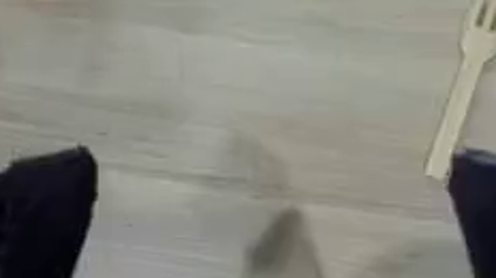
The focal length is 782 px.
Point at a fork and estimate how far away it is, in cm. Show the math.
Position in the image: (468, 84)
Edges: (435, 179), (494, 0)
Apparent size = √((494 - 435)² + (179 - 0)²) = 188 px
Actual size ≈ 11.3 cm
Depth = focal length × actual size / apparent size = 782 × 11.3 / 188 = 47.0 cm
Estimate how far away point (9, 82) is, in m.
0.481
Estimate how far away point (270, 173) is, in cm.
45.8
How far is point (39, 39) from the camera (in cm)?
48.4
